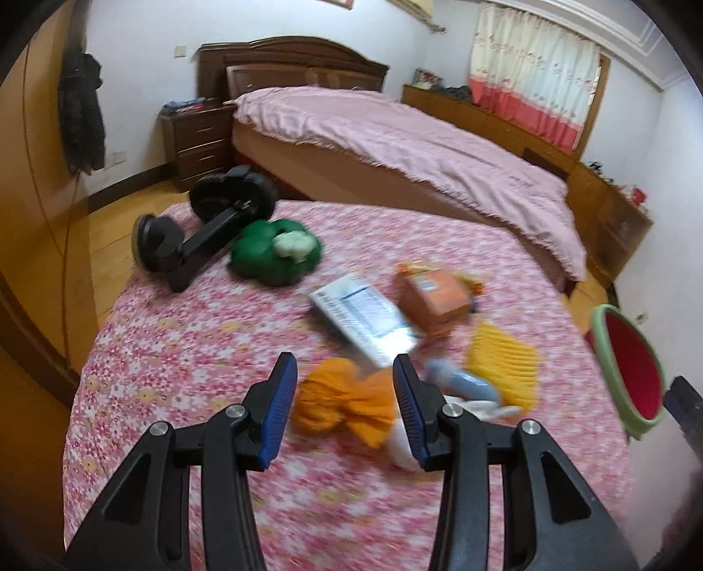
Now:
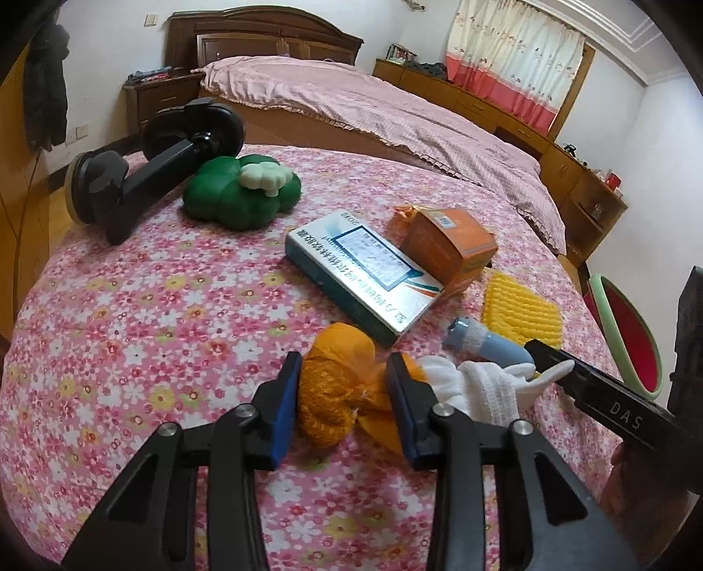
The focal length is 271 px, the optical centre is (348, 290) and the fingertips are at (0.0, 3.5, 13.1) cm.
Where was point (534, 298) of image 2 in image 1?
[512, 342]
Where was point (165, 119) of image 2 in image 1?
[209, 186]
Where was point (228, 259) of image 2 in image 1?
[268, 310]
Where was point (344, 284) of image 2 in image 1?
[347, 334]
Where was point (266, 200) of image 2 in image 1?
[295, 264]
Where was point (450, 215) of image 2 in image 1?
[434, 277]
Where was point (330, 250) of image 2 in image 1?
[339, 307]
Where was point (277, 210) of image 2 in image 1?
[304, 270]
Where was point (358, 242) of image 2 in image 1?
[361, 301]
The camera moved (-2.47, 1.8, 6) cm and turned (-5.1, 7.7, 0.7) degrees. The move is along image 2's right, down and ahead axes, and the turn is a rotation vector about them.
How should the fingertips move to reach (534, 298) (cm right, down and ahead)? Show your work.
Match in image 1: (512, 342)
Lens distortion: too large to triangulate
Depth by eye ≈ 19.2 cm
Right of the camera ≈ 16.0 cm
Down from the camera ≈ 0.7 cm
From the fingertips = (right, down, depth) − fingertips = (16.0, 0.7, 19.2) − (0.0, 3.5, 13.1) = (16.0, -2.8, 6.1) cm
If I closed now, would that point be between the fingertips? no
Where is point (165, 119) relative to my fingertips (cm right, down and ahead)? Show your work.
Match in image 1: (209, 186)
Lens distortion: too large to triangulate
Depth by eye ≈ 16.7 cm
Right of the camera ≈ -16.7 cm
Down from the camera ≈ -15.7 cm
From the fingertips = (right, down, depth) − fingertips = (-16.7, -15.7, 16.7) − (0.0, 3.5, 13.1) = (-16.7, -19.2, 3.6) cm
If I closed now, would that point be between the fingertips? no
